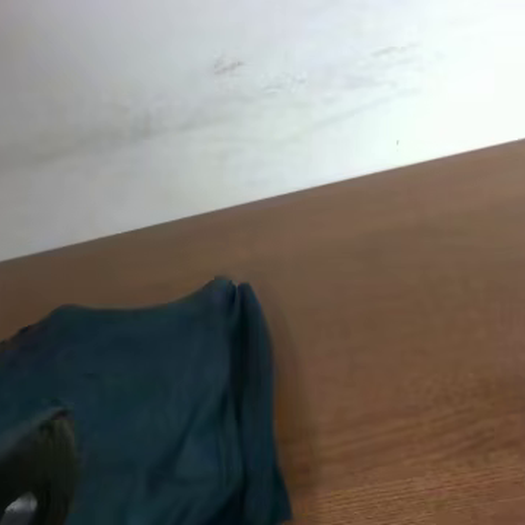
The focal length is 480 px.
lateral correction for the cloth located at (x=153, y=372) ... left
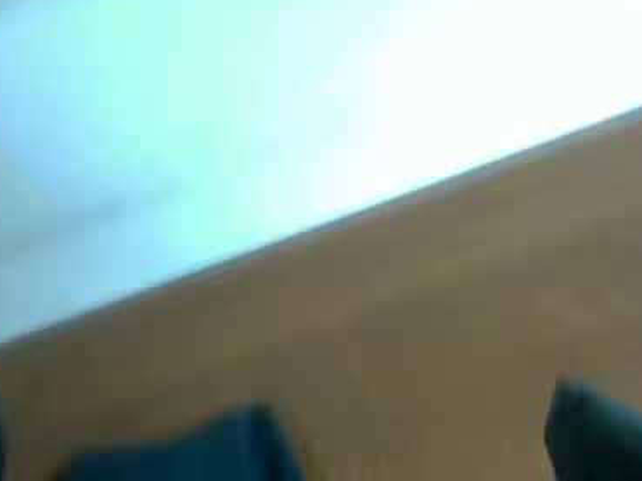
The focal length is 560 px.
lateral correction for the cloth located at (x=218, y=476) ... left
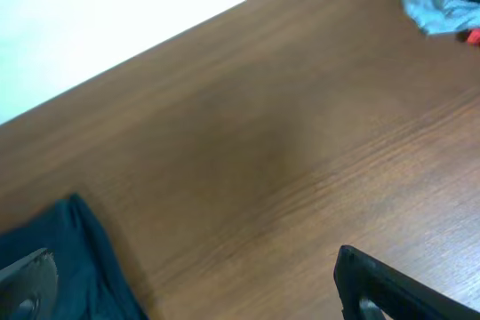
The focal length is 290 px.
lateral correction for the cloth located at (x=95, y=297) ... left
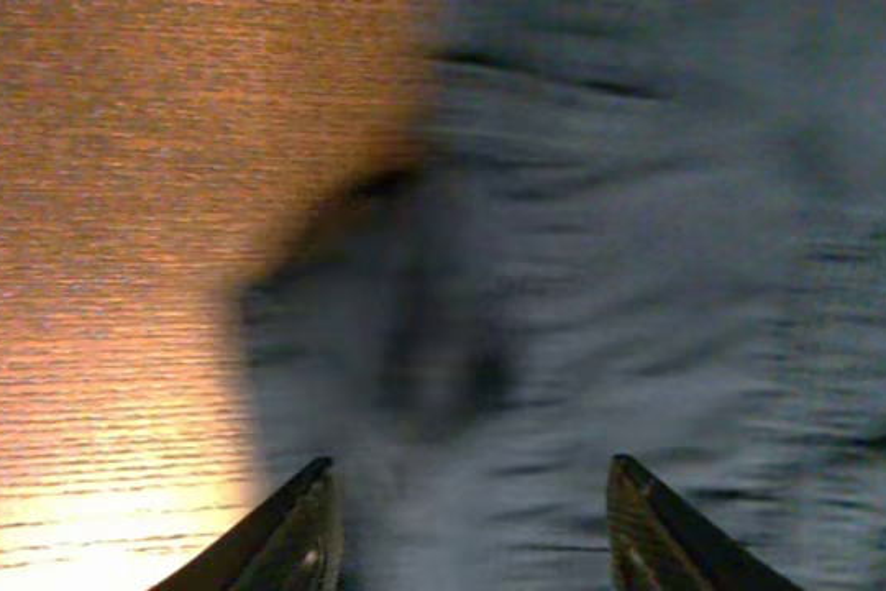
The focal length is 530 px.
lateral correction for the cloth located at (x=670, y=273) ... right
